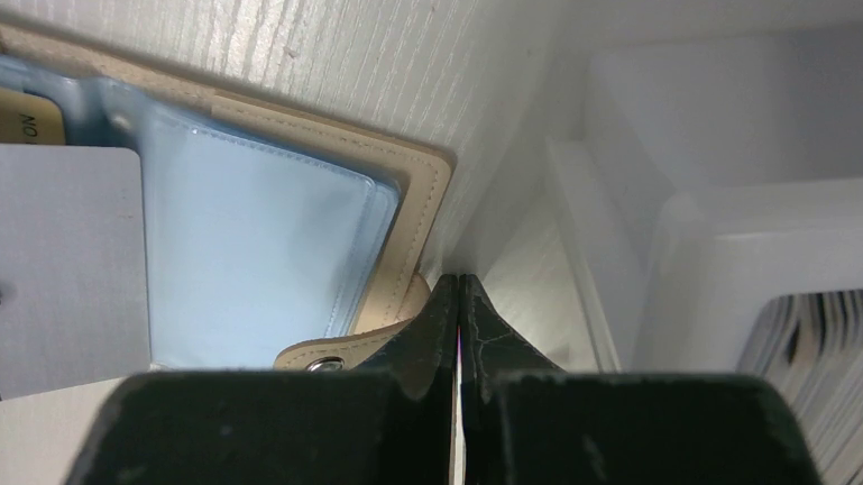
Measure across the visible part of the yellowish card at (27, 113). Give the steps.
Actual size ≈ 1.1 cm
Endpoints: (26, 142), (28, 94)
Size in pixels = √((28 − 26)² + (142 − 94)²) = 48 px
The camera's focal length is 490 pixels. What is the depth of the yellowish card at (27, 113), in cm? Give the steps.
Distance = focal length × actual size / size in pixels = 490 × 1.1 / 48 = 11.2 cm
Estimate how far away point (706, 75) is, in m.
0.09
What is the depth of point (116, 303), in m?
0.13
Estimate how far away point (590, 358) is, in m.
0.17
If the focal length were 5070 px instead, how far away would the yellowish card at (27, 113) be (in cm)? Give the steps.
Distance = focal length × actual size / size in pixels = 5070 × 1.1 / 48 = 116.2 cm
